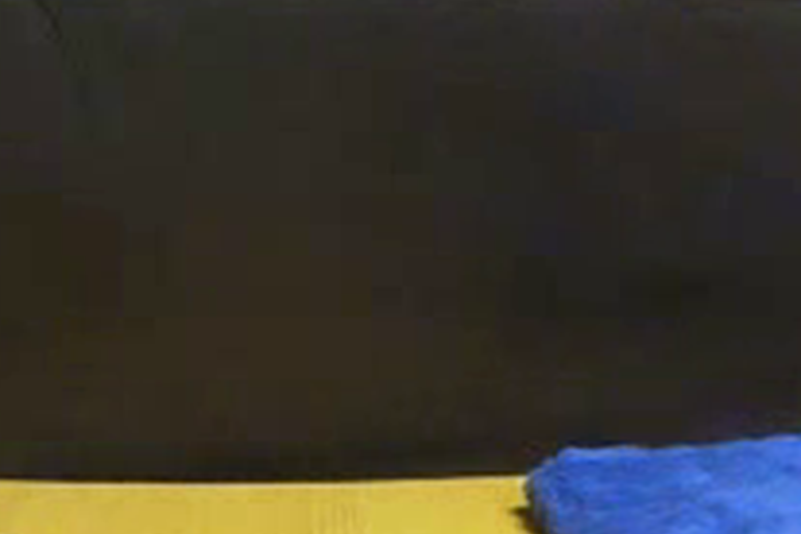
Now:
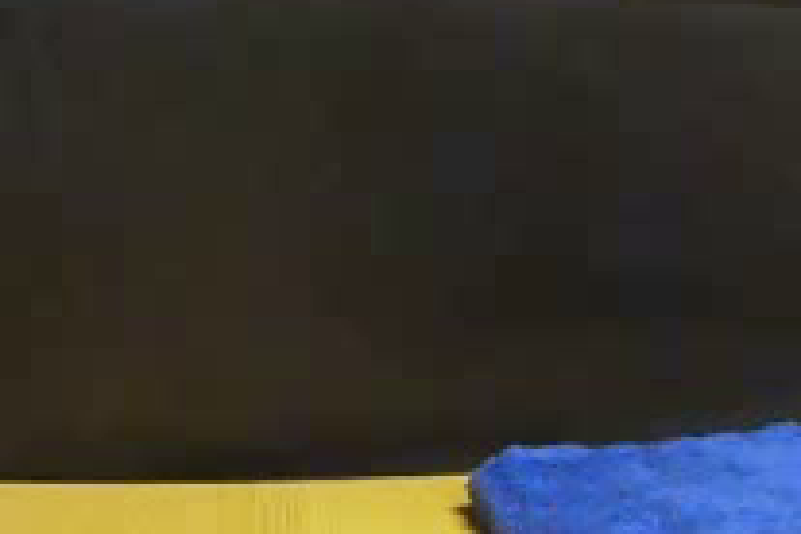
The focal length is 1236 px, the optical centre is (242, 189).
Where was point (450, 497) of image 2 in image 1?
[507, 498]
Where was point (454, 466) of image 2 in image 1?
[512, 467]
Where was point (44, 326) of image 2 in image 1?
[103, 327]
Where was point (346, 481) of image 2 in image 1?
[403, 482]
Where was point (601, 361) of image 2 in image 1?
[660, 363]
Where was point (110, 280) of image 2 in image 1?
[169, 281]
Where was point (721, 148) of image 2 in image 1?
[780, 148]
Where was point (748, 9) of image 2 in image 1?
out of view
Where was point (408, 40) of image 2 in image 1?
[466, 40]
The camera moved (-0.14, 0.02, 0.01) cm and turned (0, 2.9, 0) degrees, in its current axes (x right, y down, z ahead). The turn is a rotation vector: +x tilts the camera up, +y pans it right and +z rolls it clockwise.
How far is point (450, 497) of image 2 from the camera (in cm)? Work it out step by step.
In image 1: (507, 498)
Lens distortion: too large to triangulate
Depth by eye ≈ 64.2 cm
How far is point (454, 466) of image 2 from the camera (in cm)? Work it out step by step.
In image 1: (512, 467)
Lens distortion: too large to triangulate
Depth by eye ≈ 67.5 cm
